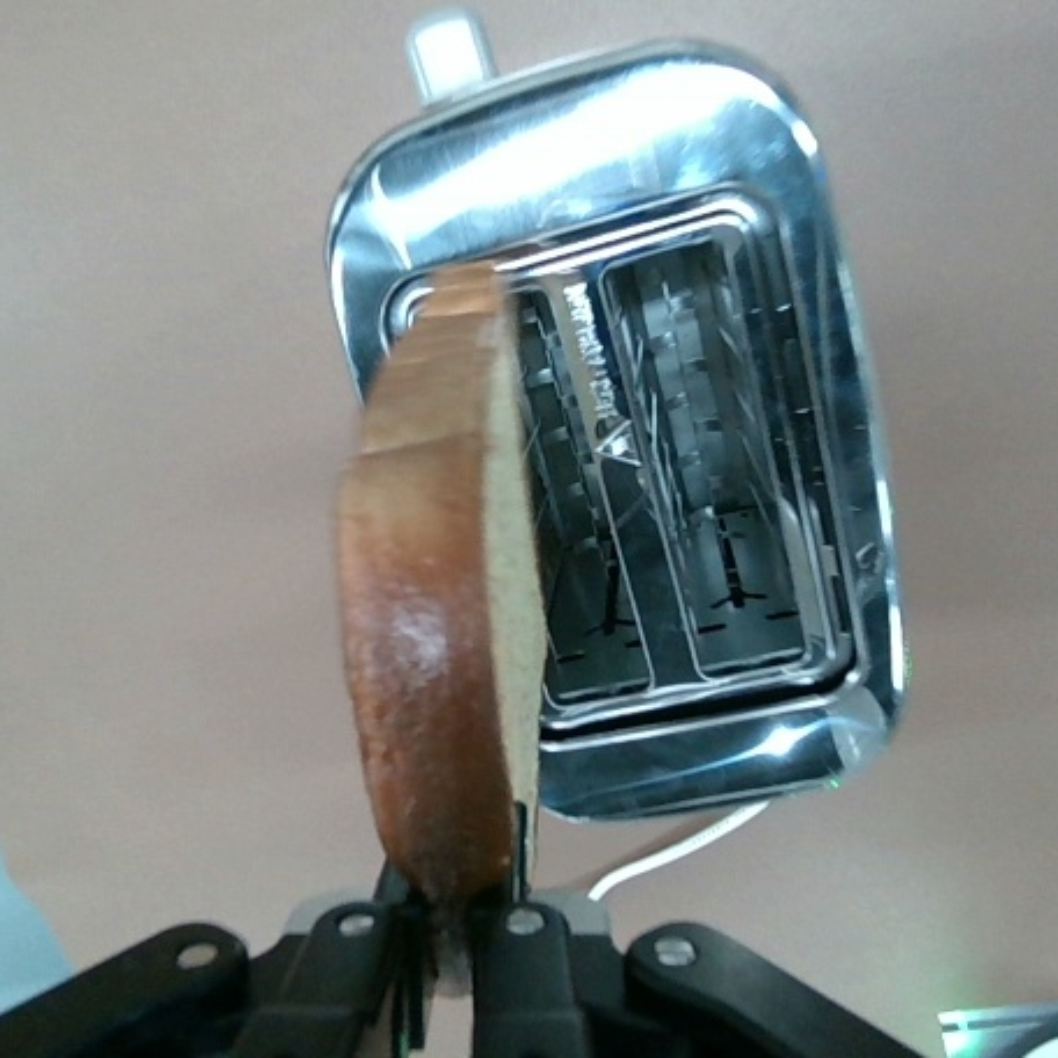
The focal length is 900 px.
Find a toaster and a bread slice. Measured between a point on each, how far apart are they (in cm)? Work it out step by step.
Toaster: at (718, 504), depth ≈ 28.7 cm
Bread slice: at (435, 618), depth ≈ 12.3 cm
Offset across the image ≈ 7.7 cm
Depth offset = 28.7 - 12.3 = 16.4 cm
Straight-line distance = sqrt(offset across the image^2 + depth offset^2) = sqrt(7.7^2 + 16.4^2) = 18.1 cm
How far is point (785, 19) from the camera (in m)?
0.387
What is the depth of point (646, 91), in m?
0.240
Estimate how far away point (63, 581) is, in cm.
52.9
